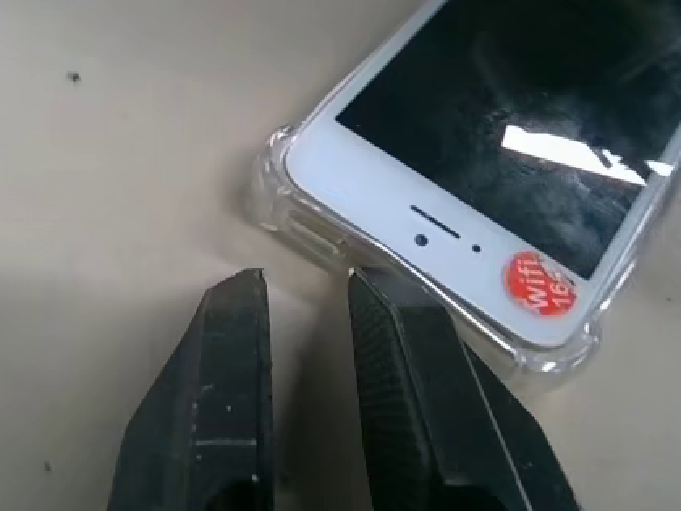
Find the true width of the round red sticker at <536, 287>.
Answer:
Close to 1 centimetre.
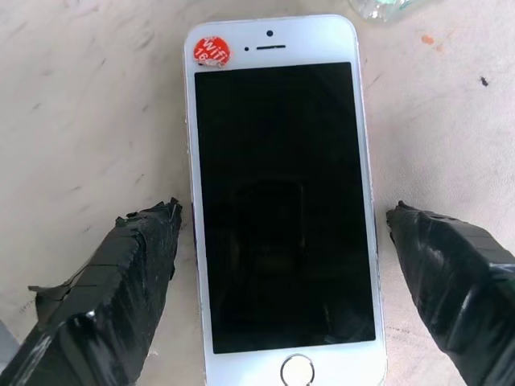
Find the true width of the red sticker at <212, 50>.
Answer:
Close to 1 centimetre.
